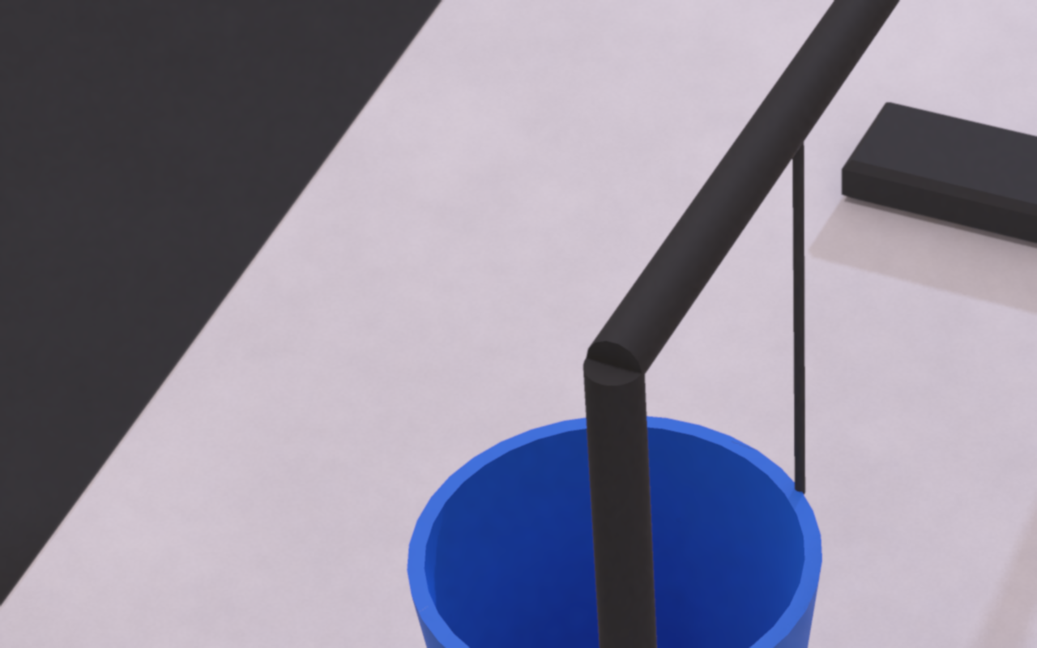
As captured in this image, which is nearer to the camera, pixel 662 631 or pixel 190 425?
pixel 662 631

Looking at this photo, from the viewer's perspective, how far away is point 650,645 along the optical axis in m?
0.528

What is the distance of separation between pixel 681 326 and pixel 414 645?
120 millimetres

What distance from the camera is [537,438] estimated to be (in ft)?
2.001

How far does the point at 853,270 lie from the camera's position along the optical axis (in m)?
0.828

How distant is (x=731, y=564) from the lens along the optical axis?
2.025 feet

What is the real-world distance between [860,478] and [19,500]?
1.122m

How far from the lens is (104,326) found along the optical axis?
194.6cm

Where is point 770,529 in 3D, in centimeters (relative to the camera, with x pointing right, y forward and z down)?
(4.5, 60.3, 3.6)

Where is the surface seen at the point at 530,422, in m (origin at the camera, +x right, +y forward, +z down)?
(0.003, 0.792, 0.023)

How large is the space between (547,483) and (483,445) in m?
0.172

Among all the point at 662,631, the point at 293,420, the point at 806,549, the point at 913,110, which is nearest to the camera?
the point at 806,549

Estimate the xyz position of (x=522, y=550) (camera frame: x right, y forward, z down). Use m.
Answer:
(0.001, 0.620, 0.041)

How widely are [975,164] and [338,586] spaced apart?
200mm

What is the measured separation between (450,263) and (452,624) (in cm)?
24.4

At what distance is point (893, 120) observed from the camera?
0.854 meters

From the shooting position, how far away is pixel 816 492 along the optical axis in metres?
0.769

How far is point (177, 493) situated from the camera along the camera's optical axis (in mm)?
780

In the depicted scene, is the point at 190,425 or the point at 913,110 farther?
the point at 913,110

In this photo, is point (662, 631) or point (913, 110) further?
point (913, 110)

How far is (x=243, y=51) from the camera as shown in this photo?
84.58 inches

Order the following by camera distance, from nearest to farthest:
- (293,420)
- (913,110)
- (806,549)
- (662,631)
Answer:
(806,549) → (662,631) → (293,420) → (913,110)

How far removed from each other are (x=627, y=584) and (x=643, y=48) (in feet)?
1.326
